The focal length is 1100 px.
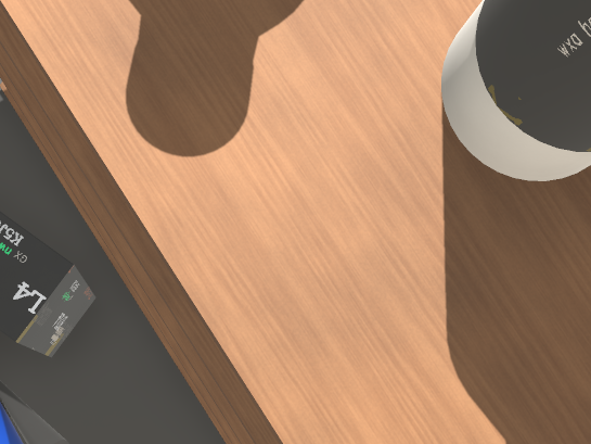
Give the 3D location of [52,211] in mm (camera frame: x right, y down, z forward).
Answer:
(-201, -9, 907)

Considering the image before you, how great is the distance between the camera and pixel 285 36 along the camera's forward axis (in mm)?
348

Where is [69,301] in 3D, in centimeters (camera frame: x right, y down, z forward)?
(-16.0, 5.6, 77.8)

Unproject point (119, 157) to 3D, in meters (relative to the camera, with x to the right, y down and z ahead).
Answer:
(-0.054, -0.020, 0.336)

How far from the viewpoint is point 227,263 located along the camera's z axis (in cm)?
33.4

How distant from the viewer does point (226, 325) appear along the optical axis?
0.331 metres

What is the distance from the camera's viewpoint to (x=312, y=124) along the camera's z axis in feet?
1.130

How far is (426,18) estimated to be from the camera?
0.354 metres

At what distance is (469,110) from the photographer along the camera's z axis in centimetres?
32.9

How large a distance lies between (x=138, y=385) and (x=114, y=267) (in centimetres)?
9.9

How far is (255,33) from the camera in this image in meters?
0.347

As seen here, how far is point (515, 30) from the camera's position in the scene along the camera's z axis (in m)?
0.279

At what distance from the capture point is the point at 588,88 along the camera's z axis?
0.871 feet
